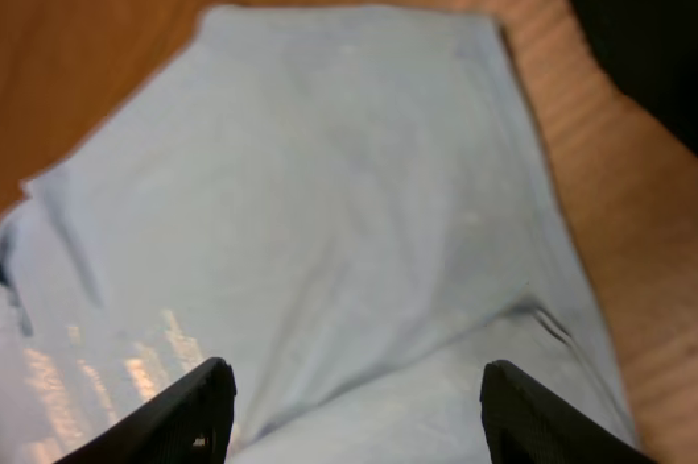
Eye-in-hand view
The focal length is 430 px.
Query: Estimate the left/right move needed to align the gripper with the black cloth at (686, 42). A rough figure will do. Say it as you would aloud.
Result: one hundred nine millimetres right
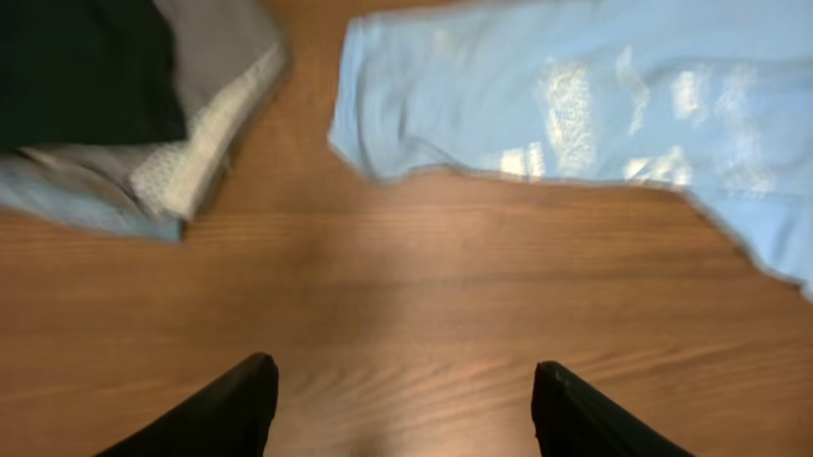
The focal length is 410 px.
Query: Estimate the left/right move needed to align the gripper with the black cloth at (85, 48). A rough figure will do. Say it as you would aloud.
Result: two hundred thirty-five millimetres left
